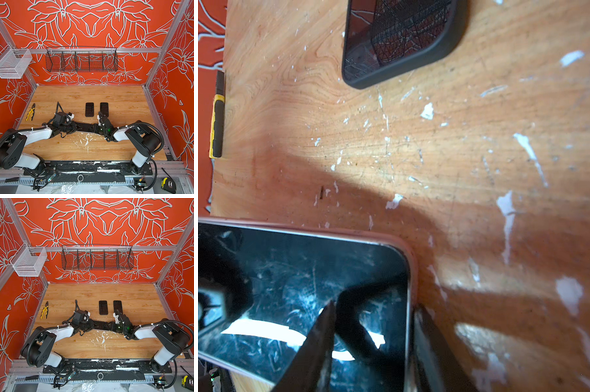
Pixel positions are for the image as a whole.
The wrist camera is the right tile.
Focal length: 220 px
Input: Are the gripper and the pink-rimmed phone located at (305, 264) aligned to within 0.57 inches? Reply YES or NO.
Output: NO
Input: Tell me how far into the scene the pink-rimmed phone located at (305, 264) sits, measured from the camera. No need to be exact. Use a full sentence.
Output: Measured from the camera, the pink-rimmed phone located at (305, 264) is 4 inches away.
